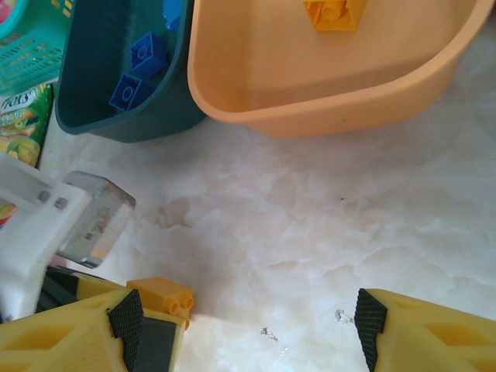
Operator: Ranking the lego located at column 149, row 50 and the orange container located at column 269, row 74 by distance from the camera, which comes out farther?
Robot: The lego
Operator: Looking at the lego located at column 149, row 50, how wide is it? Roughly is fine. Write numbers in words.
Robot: Forty millimetres
